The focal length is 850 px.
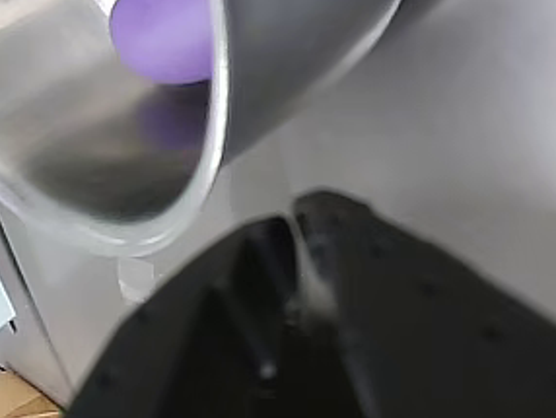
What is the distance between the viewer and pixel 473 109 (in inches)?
10.48

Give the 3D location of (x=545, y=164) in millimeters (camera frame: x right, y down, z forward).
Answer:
(84, -15, 258)

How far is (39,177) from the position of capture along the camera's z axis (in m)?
0.291

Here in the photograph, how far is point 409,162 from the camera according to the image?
0.975 ft

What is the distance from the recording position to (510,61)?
24.7 centimetres

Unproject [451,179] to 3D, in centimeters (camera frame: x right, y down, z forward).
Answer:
(6.0, -1.1, 28.8)

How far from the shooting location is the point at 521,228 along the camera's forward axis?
0.909 ft

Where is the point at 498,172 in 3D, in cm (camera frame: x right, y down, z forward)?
(7.3, -1.3, 27.2)

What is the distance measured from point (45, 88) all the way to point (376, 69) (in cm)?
12.7

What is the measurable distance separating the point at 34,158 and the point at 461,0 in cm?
15.9

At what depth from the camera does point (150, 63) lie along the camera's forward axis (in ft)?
0.956

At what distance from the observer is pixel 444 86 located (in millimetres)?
269

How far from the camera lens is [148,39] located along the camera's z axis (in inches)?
11.27

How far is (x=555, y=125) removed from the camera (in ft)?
0.812
